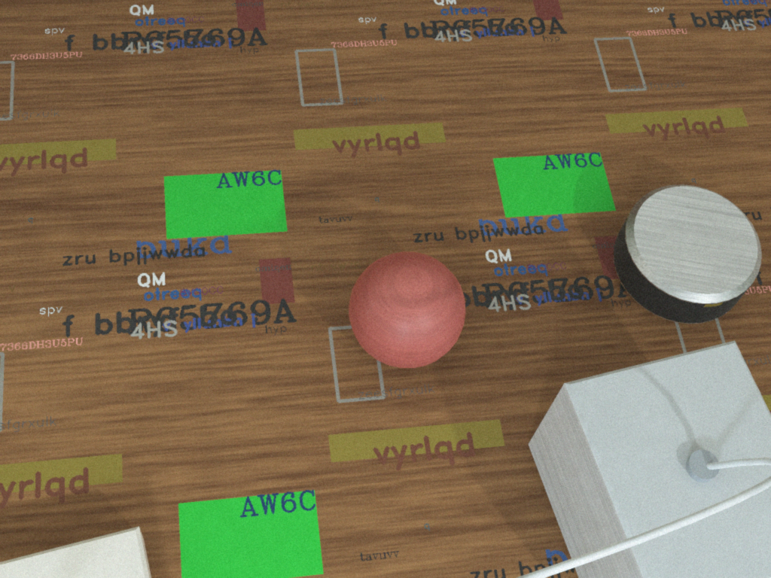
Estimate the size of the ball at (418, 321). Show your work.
Physical size ≈ 6.5 cm
Edge pixels: (366, 269), (448, 351)
Size in pixels = √((448 - 366)² + (351 - 269)²) = 116 px
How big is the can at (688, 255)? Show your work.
Physical size ≈ 8.2 cm
Edge pixels: (626, 220), (747, 288)
Size in pixels = √((747 - 626)² + (288 - 220)²) = 139 px
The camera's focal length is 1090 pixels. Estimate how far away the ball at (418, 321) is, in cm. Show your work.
Depth = focal length · physical size / size in pixels = 1090 · 6.5 / 116 = 61.1 cm
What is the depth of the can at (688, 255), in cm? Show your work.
Depth = focal length · physical size / size in pixels = 1090 · 8.2 / 139 = 64.3 cm
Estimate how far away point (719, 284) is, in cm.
64.8
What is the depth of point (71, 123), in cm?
70.2
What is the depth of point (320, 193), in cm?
69.5
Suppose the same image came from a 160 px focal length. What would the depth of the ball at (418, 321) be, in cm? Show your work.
Depth = focal length · physical size / size in pixels = 160 · 6.5 / 116 = 9.0 cm
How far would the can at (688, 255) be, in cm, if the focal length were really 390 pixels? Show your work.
Depth = focal length · physical size / size in pixels = 390 · 8.2 / 139 = 23.0 cm
